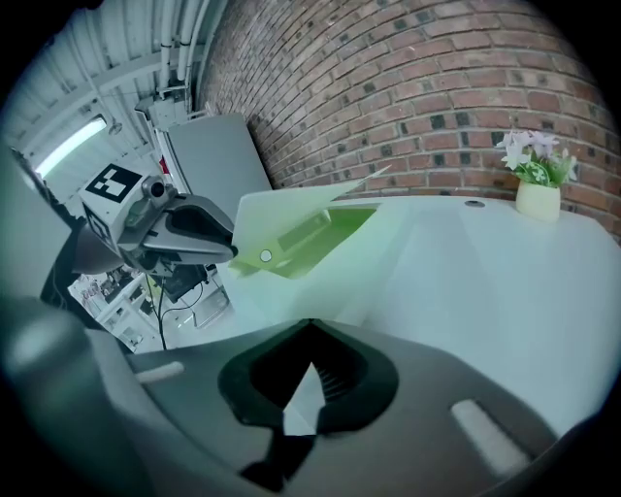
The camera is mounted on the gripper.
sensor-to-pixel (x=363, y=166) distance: 0.54 m
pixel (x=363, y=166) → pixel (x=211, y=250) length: 0.62 m
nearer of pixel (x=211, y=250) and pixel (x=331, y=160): Pixel (x=211, y=250)
